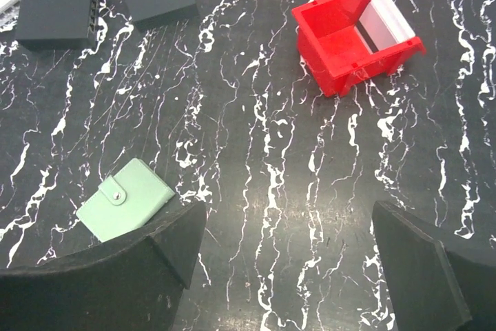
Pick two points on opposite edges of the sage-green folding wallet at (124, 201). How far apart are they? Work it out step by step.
Actual size ≈ 10.6 cm
Opposite edges: (93, 233), (154, 172)
Size in the image = √((154 - 93)² + (233 - 172)²) = 86 px
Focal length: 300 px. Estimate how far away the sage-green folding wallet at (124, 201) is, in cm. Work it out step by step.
Depth = focal length · actual size / size in the image = 300 · 10.6 / 86 = 37.0 cm
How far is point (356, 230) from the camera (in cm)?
42.0
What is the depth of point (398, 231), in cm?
11.3
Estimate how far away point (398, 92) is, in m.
0.478
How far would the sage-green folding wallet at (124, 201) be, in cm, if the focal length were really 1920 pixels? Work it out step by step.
Depth = focal length · actual size / size in the image = 1920 · 10.6 / 86 = 236.7 cm
